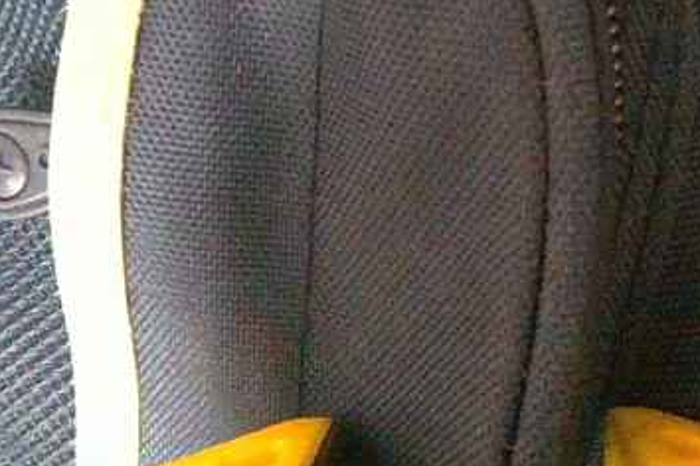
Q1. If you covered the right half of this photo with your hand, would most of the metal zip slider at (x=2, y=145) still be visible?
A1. Yes

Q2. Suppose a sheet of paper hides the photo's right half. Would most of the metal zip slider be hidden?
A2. No

